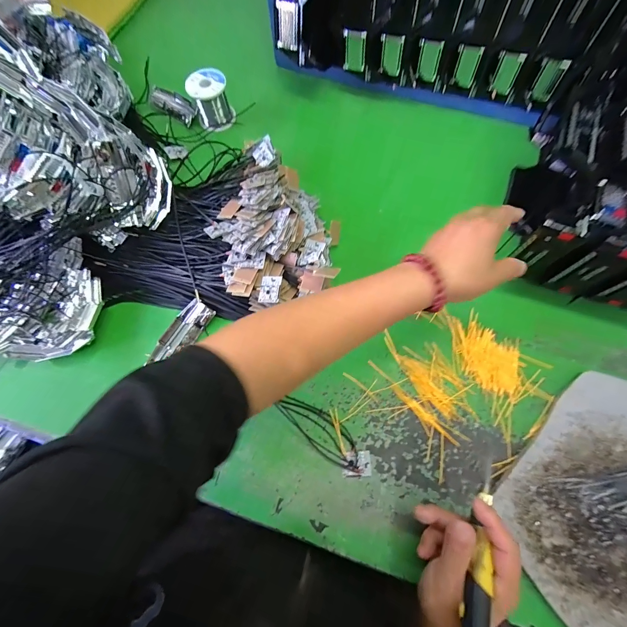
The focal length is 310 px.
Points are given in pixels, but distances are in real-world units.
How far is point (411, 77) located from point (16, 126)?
1.742 ft

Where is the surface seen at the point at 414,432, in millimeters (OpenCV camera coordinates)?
(117, 137, 352)

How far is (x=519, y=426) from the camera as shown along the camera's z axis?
0.350 m

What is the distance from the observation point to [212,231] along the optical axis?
1.226 feet

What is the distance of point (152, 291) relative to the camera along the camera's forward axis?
16.47 inches

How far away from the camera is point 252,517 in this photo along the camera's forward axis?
1.087 ft

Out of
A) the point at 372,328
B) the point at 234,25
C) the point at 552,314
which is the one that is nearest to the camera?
the point at 372,328

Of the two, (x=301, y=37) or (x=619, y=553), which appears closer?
(x=619, y=553)

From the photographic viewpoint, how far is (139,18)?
62.5 cm

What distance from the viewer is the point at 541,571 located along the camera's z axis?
0.964 feet

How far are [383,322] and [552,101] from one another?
48.8 centimetres

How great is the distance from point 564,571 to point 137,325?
548 mm

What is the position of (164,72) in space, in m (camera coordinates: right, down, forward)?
(-0.290, -0.469, 0.596)

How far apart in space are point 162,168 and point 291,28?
0.953 feet

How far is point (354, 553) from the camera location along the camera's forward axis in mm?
318

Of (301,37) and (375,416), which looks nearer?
(375,416)

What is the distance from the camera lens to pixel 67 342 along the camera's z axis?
371 millimetres

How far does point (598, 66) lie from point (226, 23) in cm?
70.7

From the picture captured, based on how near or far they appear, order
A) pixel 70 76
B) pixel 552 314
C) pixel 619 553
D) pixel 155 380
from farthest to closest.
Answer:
1. pixel 70 76
2. pixel 552 314
3. pixel 619 553
4. pixel 155 380

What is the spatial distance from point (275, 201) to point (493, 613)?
435 mm

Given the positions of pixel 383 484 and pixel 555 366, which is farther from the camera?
pixel 555 366

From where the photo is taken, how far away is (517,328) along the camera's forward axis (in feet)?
1.281

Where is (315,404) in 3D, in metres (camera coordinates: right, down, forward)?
(0.002, 0.110, 0.367)
